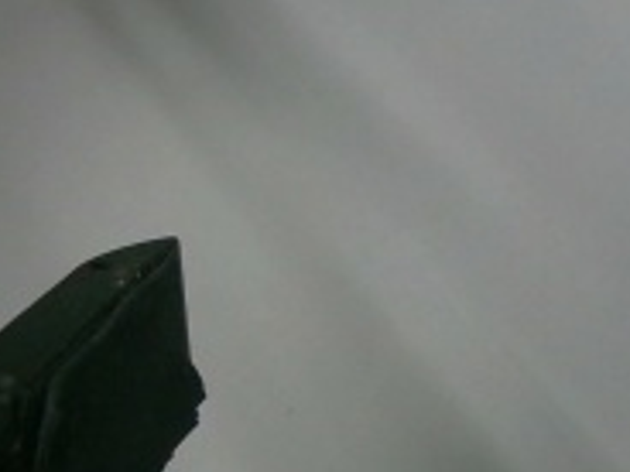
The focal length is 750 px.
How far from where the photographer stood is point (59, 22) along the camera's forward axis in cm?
22.7

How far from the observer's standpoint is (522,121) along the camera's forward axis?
173mm

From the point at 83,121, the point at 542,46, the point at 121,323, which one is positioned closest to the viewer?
the point at 121,323

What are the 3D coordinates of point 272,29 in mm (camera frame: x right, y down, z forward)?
(-11, -56, 206)

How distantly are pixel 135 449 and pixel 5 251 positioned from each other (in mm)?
126

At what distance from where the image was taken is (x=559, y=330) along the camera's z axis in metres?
0.148

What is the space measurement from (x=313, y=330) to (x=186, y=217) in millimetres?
45

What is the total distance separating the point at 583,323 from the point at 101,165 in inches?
4.91

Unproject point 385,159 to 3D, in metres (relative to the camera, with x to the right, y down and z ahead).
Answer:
(0.017, -0.018, 0.177)

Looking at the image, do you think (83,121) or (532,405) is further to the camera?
(83,121)

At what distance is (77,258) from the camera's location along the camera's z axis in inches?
7.34

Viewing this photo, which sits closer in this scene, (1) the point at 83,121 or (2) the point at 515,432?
(2) the point at 515,432

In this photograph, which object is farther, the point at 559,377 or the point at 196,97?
the point at 196,97

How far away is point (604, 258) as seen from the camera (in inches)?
5.99

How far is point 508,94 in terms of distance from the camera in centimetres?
17.7

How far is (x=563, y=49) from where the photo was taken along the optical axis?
0.588 ft

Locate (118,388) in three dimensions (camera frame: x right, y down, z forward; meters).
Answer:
(-0.019, 0.015, 0.077)

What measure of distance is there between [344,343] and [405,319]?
0.014 meters

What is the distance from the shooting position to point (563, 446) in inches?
5.41

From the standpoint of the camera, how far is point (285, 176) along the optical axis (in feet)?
0.598

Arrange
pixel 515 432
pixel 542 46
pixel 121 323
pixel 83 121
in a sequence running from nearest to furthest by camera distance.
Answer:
pixel 121 323 < pixel 515 432 < pixel 542 46 < pixel 83 121

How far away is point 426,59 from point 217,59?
0.186 ft
